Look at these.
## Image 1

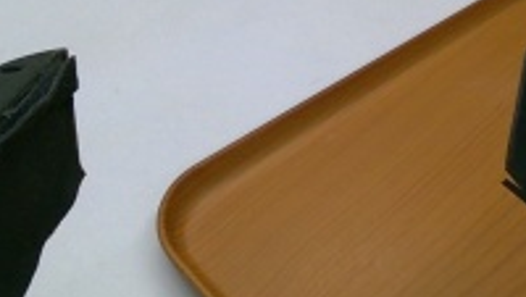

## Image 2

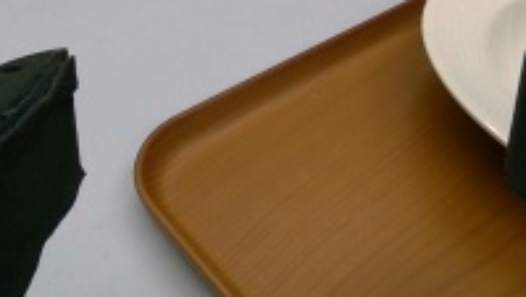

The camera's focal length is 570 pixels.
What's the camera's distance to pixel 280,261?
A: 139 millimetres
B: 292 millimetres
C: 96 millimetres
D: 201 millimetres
D
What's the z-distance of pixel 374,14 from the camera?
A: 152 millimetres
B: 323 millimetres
B
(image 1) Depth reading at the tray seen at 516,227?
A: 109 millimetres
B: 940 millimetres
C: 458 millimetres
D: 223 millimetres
D
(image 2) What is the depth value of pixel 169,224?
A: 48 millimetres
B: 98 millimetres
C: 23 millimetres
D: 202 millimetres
D
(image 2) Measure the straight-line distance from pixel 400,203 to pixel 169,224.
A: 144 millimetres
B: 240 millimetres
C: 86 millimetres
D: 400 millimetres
C
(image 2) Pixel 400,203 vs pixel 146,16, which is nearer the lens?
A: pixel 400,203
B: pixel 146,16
A
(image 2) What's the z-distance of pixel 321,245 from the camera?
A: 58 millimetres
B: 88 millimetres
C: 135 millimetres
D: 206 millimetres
D
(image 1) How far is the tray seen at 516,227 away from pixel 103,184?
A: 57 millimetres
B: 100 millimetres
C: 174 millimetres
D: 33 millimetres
C
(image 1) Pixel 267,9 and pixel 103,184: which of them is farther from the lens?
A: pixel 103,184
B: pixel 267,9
B
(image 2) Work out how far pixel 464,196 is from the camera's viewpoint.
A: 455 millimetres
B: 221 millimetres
B
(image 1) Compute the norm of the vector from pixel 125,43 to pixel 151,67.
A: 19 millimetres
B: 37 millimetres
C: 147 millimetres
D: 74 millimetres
B
